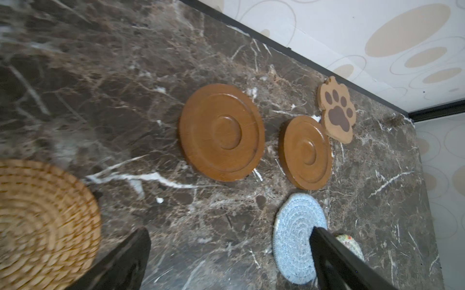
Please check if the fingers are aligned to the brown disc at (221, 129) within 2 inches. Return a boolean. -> true
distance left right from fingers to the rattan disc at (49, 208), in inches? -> 5.2 inches to the left
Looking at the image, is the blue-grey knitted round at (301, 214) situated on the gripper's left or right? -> right
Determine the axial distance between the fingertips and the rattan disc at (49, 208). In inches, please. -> 1.1 inches
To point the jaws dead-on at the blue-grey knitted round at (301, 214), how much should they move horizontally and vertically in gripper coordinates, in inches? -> 4.0 inches to the right, then 3.9 inches down
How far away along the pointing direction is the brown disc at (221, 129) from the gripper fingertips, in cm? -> 12.1 centimeters
